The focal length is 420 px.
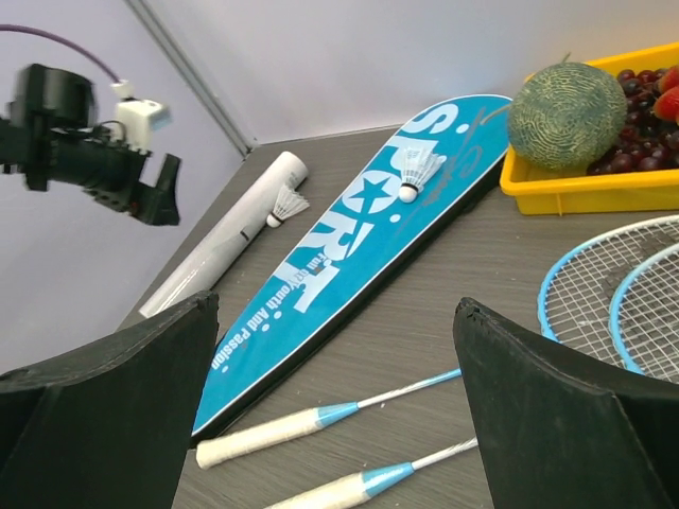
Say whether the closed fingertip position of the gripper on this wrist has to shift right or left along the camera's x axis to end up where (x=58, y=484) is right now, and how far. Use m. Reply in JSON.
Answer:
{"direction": "left", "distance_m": 0.045}

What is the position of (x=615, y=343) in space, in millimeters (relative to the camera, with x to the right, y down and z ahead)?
(245, 79, 367)

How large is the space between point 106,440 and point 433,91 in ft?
2.521

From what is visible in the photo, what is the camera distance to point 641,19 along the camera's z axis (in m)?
0.536

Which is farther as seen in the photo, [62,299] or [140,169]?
[62,299]

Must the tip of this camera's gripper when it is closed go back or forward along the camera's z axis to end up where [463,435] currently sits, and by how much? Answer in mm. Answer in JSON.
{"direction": "forward", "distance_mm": 243}

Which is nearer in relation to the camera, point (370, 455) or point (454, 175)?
point (370, 455)

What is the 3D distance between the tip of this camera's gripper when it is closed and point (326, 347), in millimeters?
398

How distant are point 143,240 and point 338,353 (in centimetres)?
59.2

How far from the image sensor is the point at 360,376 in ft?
1.588

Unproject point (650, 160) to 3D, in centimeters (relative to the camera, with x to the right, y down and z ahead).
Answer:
(32.2, -9.7, 42.7)

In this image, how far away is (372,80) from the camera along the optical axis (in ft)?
2.541

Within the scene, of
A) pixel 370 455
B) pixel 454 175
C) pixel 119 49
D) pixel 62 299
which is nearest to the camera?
pixel 370 455

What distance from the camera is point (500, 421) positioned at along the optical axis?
10.5 centimetres

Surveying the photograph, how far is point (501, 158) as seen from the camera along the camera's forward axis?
0.570 metres

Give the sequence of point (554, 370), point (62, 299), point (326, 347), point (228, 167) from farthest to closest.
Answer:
1. point (228, 167)
2. point (62, 299)
3. point (326, 347)
4. point (554, 370)

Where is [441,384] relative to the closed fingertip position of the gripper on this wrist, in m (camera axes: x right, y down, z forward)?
(0.108, 0.118, 0.284)

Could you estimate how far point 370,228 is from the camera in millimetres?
620

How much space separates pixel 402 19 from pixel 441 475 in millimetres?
647

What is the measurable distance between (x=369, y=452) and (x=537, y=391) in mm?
378

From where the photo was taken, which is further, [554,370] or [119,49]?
[119,49]

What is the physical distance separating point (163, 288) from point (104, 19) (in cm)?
55.9

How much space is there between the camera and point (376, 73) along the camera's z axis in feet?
2.497

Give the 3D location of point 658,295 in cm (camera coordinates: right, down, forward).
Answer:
(29.6, 3.8, 38.4)

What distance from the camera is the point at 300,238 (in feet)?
2.327

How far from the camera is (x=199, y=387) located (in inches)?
5.21

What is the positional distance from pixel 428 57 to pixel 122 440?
73.9 centimetres
